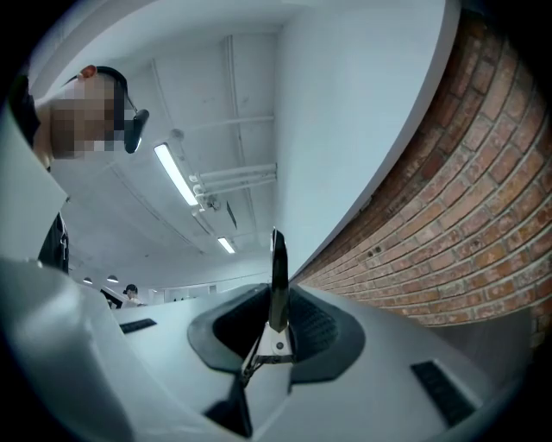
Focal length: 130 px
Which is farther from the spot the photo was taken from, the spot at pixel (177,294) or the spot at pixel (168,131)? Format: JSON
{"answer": "spot at pixel (177,294)"}
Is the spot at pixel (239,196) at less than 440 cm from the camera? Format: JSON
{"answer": true}
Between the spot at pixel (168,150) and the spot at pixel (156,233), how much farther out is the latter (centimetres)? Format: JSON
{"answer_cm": 181}
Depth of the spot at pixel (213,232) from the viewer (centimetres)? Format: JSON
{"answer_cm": 281}
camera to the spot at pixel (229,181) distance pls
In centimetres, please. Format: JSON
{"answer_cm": 179}
